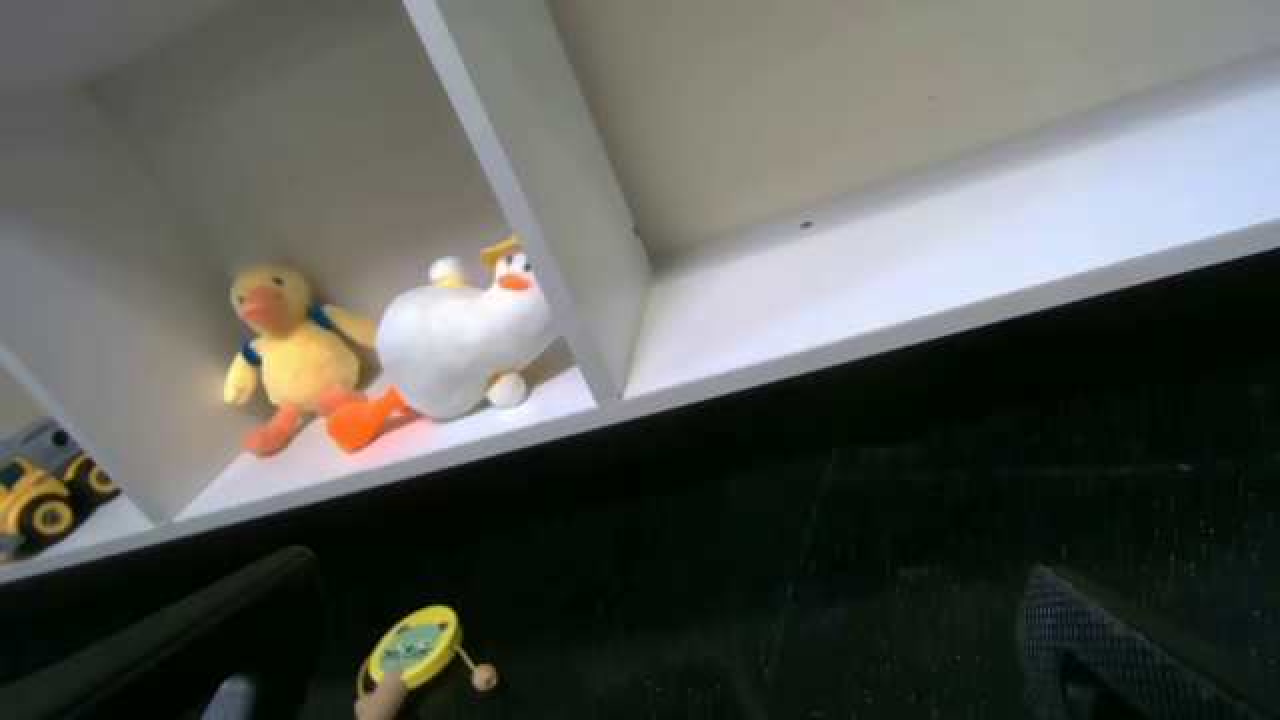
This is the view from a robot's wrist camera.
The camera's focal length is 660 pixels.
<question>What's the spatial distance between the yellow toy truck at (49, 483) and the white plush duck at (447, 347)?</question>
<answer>341 millimeters</answer>
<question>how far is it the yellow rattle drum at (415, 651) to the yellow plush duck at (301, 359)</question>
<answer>222 millimeters</answer>
